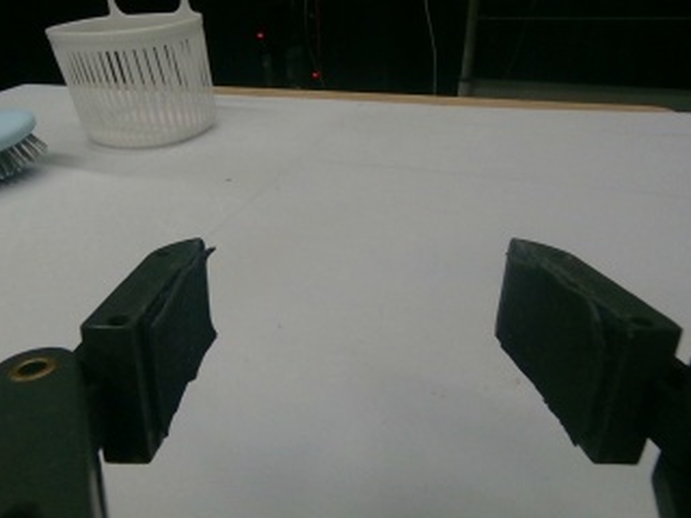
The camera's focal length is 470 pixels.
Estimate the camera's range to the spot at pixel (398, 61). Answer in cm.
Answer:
~163.8 cm
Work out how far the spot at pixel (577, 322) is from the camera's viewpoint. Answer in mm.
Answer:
~80 mm
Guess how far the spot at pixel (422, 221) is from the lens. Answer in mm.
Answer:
~274 mm
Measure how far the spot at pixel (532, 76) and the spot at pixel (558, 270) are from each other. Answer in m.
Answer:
~1.680 m
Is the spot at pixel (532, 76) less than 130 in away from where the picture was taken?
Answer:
yes
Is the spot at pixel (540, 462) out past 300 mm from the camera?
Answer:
no
